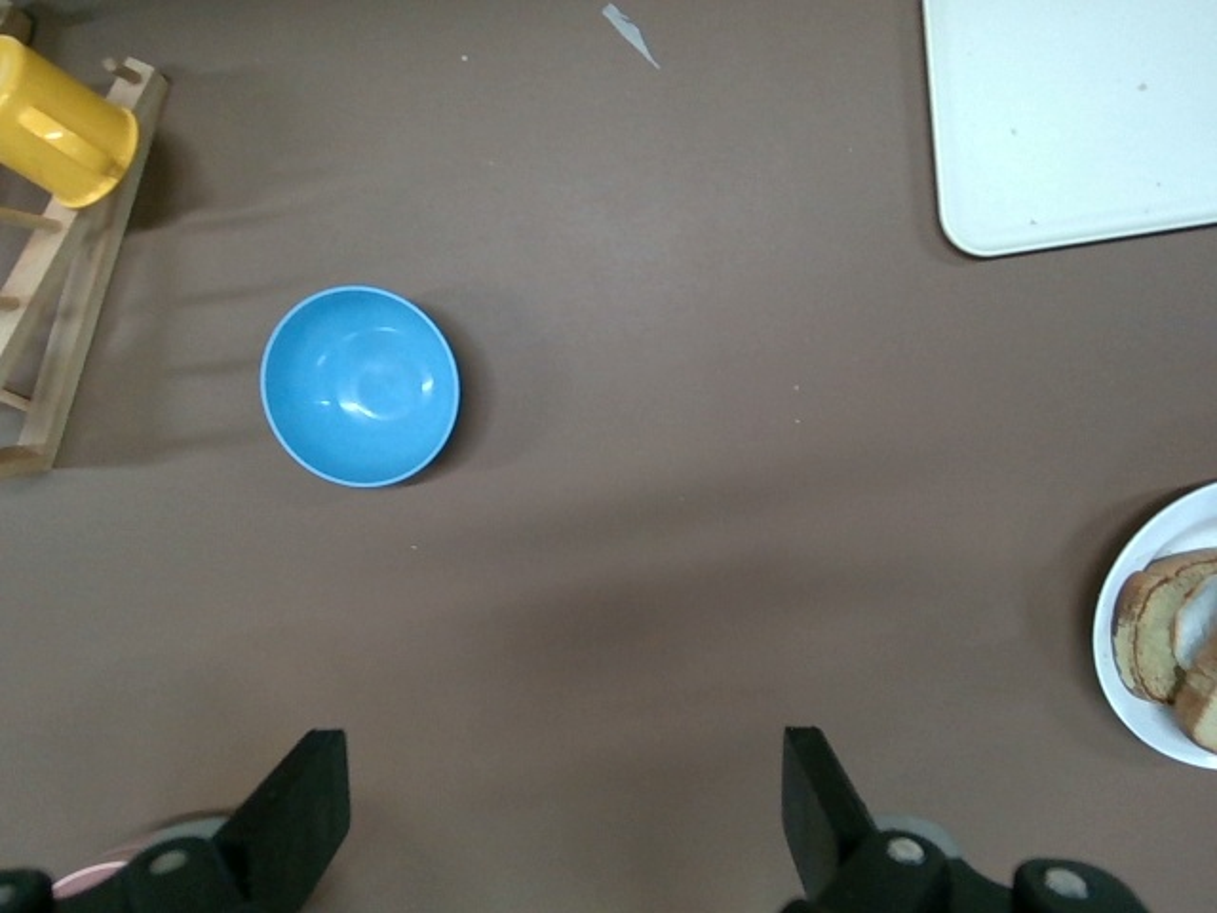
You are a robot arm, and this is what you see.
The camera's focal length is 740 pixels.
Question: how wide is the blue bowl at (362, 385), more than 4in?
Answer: Yes

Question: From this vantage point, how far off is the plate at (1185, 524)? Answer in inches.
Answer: 20.9in or so.

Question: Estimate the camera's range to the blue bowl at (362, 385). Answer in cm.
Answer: It's 53.5cm away.

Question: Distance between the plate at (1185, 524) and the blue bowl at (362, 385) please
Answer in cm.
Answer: Straight line: 60.8cm.

